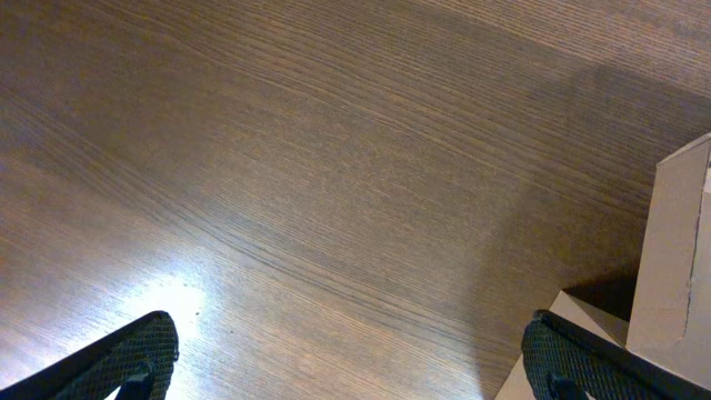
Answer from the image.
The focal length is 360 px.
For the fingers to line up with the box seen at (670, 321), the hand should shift 16.2 cm to the right.
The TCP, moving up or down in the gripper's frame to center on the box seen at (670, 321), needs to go 6.4 cm down.
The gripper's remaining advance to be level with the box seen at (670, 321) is 6.7 cm.
